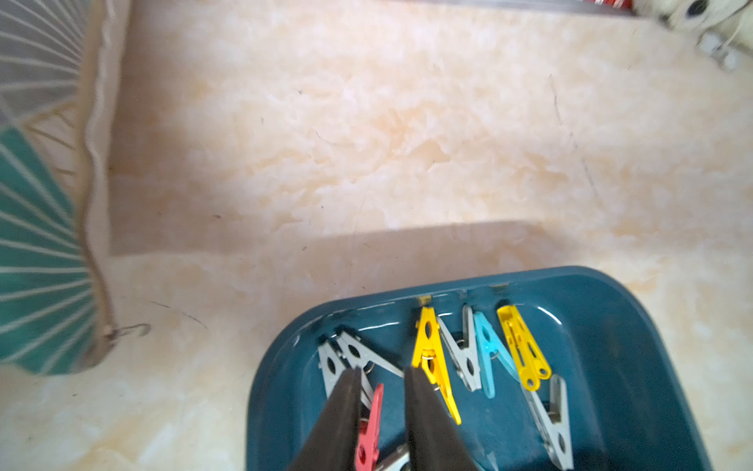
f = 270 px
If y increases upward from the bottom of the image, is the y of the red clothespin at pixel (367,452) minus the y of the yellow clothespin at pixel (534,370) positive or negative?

negative

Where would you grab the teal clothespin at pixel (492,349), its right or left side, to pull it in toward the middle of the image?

left

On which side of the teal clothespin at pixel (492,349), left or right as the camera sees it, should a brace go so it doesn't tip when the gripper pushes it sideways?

right

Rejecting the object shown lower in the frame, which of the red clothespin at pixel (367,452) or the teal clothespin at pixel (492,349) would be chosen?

the teal clothespin

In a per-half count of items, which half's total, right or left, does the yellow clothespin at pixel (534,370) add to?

right

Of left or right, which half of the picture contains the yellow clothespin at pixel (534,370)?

right

